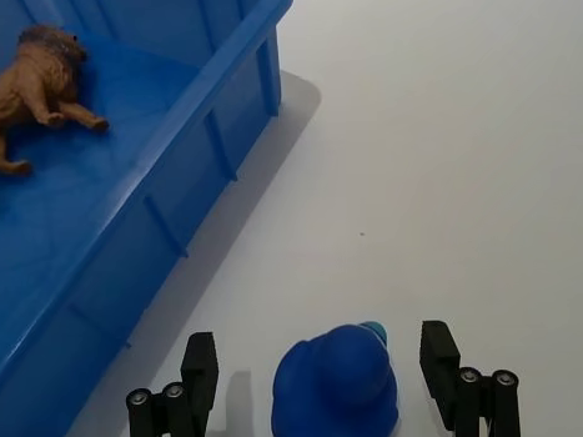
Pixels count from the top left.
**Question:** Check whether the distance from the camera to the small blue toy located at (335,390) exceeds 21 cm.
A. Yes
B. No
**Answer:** B.

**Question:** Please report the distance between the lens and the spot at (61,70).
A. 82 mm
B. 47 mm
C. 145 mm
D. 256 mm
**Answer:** D.

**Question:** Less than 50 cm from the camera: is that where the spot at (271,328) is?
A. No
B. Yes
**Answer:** B.

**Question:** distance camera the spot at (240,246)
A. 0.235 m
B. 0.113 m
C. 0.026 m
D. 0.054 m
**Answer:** A.

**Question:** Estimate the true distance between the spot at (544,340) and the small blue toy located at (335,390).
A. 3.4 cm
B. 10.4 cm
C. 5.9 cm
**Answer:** B.

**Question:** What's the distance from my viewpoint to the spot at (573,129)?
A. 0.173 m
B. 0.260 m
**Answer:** B.

